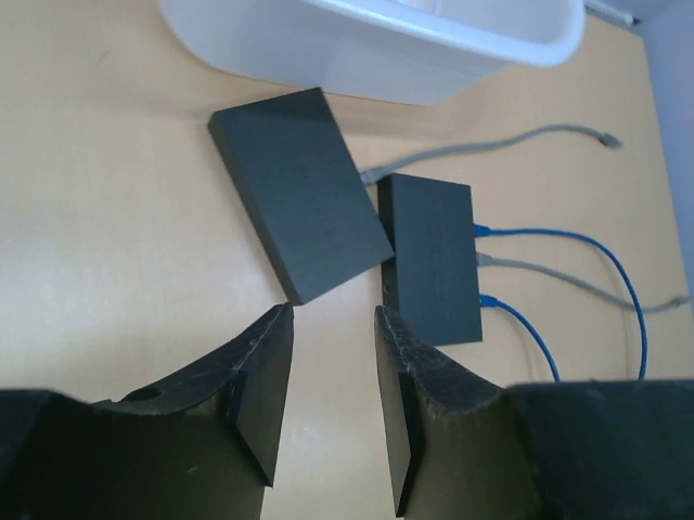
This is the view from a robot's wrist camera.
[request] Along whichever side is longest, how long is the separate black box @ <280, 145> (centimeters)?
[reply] 15.6 cm
